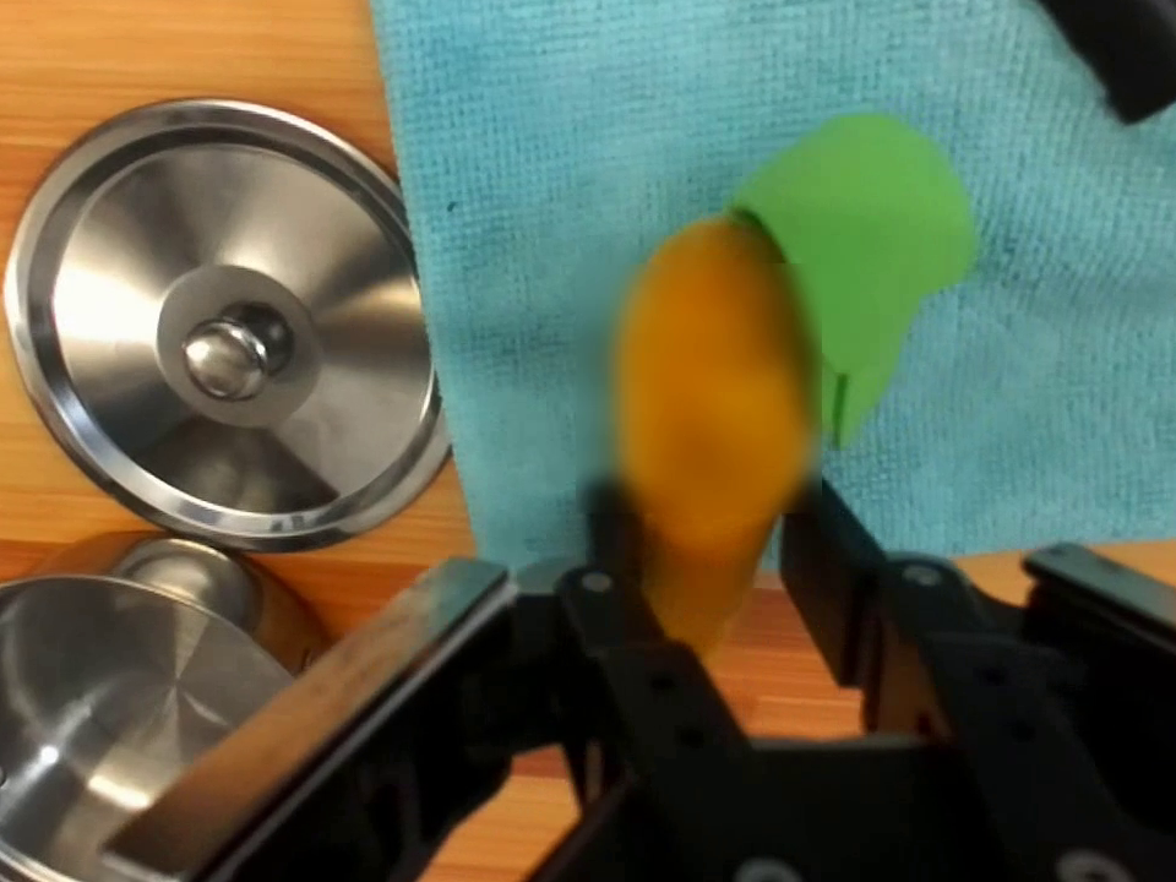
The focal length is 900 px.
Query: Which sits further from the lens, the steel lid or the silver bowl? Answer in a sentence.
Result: Of the pair the silver bowl and the steel lid, the one farther out is the silver bowl.
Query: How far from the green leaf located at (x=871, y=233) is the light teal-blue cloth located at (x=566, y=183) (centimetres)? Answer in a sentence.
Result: Going straight from the light teal-blue cloth to the green leaf covers 5.7 cm.
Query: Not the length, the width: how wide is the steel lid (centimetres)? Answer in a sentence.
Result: In reality, the steel lid is 9.0 cm wide.
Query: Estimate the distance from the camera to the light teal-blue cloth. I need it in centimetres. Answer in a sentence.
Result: Relative to the camera, the light teal-blue cloth sits at a depth of 17.1 cm.
